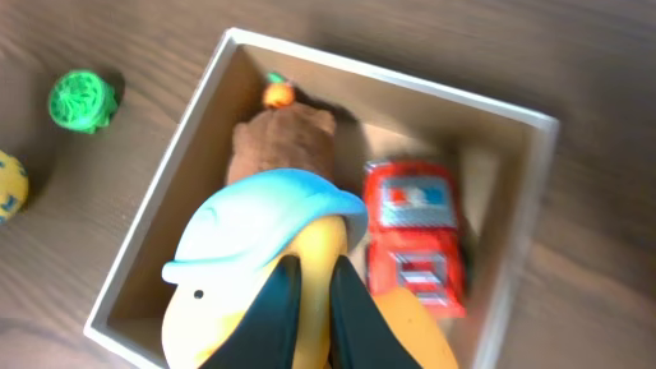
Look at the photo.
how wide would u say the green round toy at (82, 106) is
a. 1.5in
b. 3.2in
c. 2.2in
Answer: c
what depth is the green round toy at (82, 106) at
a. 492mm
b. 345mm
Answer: b
